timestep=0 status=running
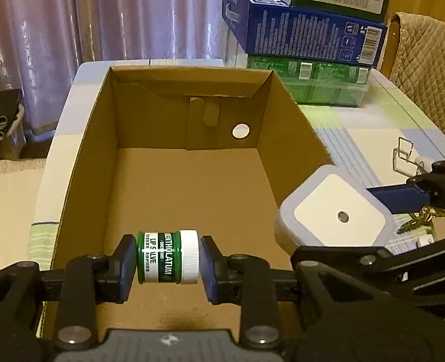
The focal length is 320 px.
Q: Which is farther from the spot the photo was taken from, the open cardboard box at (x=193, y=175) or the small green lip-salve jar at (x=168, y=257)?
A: The open cardboard box
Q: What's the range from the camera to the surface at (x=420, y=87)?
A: 81.5 cm
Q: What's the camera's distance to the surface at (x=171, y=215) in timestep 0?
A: 37.3 cm
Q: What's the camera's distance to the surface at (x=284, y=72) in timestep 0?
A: 54.8 cm
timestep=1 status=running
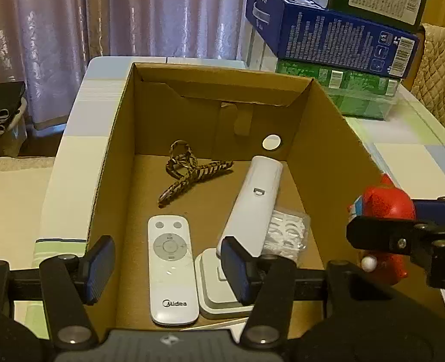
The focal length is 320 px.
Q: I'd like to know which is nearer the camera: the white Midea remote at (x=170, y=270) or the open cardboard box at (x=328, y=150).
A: The white Midea remote
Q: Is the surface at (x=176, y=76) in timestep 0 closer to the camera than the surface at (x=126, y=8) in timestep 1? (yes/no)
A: Yes
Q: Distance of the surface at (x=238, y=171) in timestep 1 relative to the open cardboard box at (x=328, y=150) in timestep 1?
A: 12.6 cm
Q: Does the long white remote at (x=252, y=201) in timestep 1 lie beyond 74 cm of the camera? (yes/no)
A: No
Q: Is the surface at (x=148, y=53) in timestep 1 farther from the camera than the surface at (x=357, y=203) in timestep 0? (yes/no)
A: Yes
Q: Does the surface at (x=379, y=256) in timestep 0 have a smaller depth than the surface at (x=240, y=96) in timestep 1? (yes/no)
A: Yes
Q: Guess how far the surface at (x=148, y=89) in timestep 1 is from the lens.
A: 34.2 cm
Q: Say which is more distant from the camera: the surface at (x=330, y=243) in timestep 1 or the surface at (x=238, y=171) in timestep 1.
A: The surface at (x=238, y=171) in timestep 1
